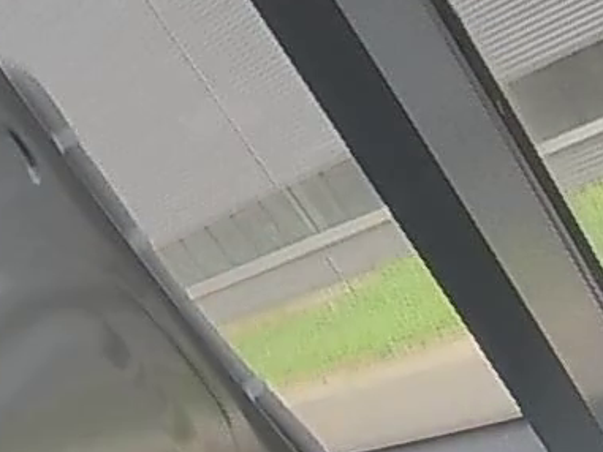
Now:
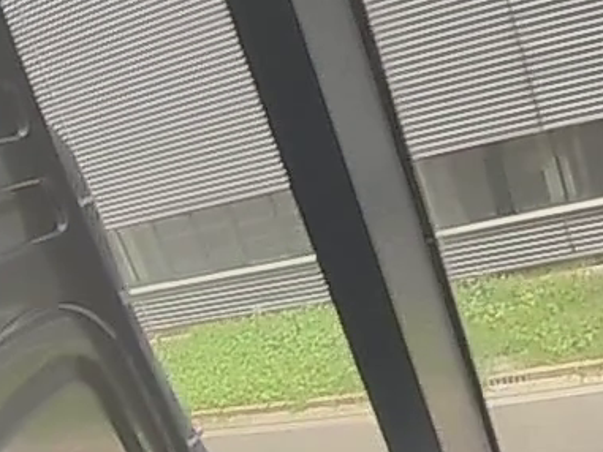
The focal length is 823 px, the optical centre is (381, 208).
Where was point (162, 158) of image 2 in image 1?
[191, 87]
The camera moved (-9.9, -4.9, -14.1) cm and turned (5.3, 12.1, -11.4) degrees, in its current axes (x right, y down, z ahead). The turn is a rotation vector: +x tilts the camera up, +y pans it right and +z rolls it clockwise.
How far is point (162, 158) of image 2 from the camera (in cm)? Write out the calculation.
In image 1: (191, 87)
Lens distortion: small
Corrected for the turn = (191, 87) rotated by (-5.3, -12.1, 11.4) degrees = (23, 103)
Disparity in x = 23 − 162 = -139 px
Pixels from centre = 23 − 381 = -358 px
Depth = (focal length × move right − pixels from centre × move ahead) / disparity = (823 × (-9.9) − (-358) × (-14.1)) / (-139) = (-8147.7 − 5047.8) / (-139) = -13195.5 / (-139) = 94.9 cm
